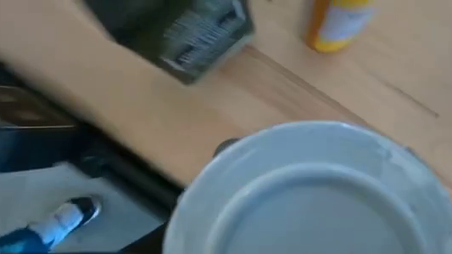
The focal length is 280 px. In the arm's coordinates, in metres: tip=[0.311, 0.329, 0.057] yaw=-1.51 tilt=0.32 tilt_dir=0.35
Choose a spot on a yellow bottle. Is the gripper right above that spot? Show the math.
Yellow bottle: at (340, 29)
Going straight down, the gripper lands at: (283, 198)
Error right in the picture ≈ 0.028 m
Error up in the picture ≈ 0.077 m
Picture right, in the arm's axes = (cos(yaw), sin(yaw)) = (cos(-1.51), sin(-1.51)) = (0.061, -0.998)
Picture up, in the arm's axes = (-sin(yaw), cos(yaw)) = (0.998, 0.061)
Move = error right × picture right + error up × picture up = 0.028 × (0.061, -0.998) + 0.077 × (0.998, 0.061) = (0.079, -0.023) m
Goal = tip + move = (0.311, 0.329) + (0.079, -0.023) = (0.390, 0.306) m
Length of the move = √(0.079² + (-0.023)²) = 0.082 m
Lined up (within 0.02 m)? 0.082 ≥ 0.02, so no
